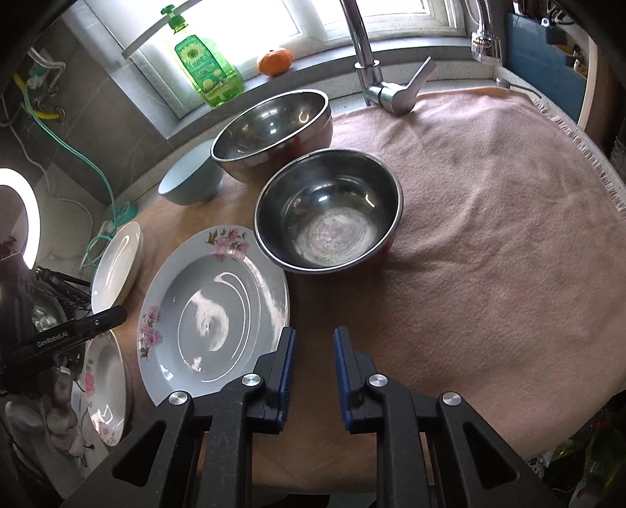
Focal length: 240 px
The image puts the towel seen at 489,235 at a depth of 17.5 cm.
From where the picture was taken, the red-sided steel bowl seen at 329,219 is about 22.2 cm away.
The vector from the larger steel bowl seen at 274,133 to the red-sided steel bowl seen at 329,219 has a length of 17.5 cm.
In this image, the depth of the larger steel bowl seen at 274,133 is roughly 29.4 cm.
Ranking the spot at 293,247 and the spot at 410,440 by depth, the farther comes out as the spot at 293,247.
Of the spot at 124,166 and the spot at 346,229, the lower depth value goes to the spot at 346,229.
